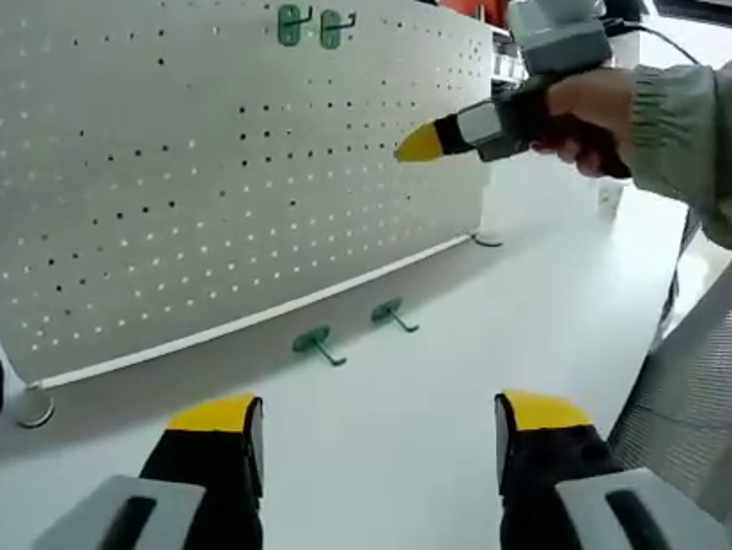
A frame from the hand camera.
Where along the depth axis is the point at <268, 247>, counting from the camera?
The distance from the camera to the point at <268, 247> is 39.4 cm.
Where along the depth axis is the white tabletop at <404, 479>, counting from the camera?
The distance from the camera to the white tabletop at <404, 479> is 24.3 cm.
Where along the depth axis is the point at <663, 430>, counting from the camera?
The distance from the camera to the point at <663, 430> is 23.8 cm.
